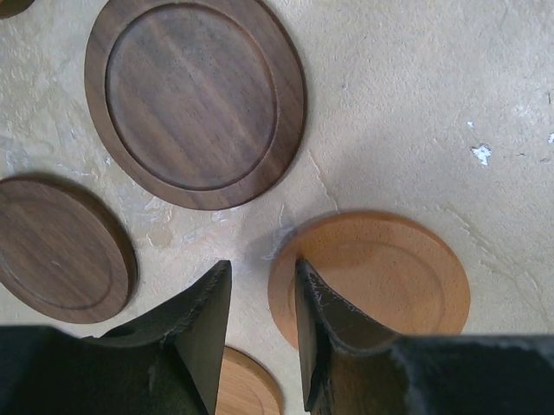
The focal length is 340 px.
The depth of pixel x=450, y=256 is fourteen centimetres.
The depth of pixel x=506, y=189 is thirteen centimetres.
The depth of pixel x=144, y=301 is nineteen centimetres.
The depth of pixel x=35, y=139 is sixteen centimetres.
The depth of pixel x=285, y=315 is seventeen centimetres.
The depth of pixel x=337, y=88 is twelve centimetres.
